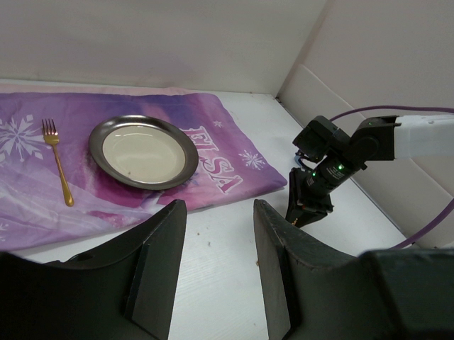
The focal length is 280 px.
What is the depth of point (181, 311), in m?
0.411
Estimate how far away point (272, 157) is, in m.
0.782
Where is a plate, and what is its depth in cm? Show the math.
Position in the image: (144, 151)
Edge pixels: (91, 134), (195, 169)
Apparent span = sqrt((195 - 91)**2 + (169 - 134)**2) = 110 px
True span ~ 21.8 cm
Depth = focal length * true span / apparent span = 280 * 21.8 / 110 = 55.5 cm
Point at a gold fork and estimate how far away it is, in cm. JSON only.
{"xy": [50, 131], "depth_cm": 54.0}
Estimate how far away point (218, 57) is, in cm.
84.3
